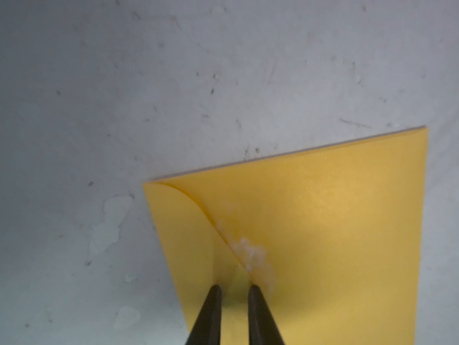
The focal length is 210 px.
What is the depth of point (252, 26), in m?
0.069
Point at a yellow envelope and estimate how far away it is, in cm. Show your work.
Position in the image: (306, 223)
Edges: (176, 290), (420, 242)
Span in the image = √((420 - 176)² + (290 - 242)²) = 249 px
Actual span ≈ 11.1 cm
Distance = focal length × actual span / span in the image = 210 × 11.1 / 249 = 9.4 cm
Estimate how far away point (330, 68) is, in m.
0.072
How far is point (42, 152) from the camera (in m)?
0.081
